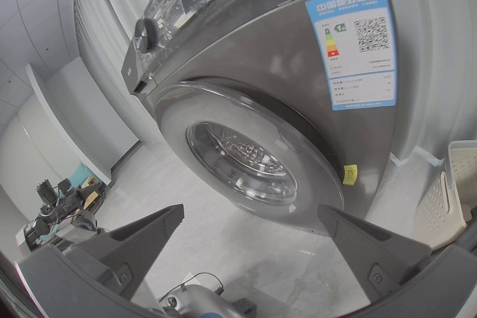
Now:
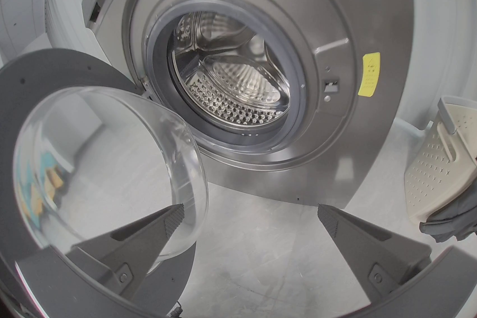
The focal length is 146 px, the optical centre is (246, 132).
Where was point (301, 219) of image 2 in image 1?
[315, 247]
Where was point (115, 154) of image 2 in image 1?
[152, 172]
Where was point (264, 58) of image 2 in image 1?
hidden
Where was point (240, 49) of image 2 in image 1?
hidden
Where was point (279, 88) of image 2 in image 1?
hidden
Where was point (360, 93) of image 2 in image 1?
[344, 182]
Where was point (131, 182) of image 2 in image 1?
[169, 201]
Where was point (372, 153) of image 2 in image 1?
[363, 212]
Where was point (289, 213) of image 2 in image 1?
[305, 240]
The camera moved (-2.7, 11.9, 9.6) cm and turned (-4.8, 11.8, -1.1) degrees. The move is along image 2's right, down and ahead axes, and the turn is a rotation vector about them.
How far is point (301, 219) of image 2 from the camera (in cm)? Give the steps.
In image 1: (315, 247)
Lens distortion: too large to triangulate
Estimated depth ≈ 45.5 cm
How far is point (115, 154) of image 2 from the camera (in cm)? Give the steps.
In image 1: (152, 172)
Lens distortion: too large to triangulate
Estimated depth ≈ 133.5 cm
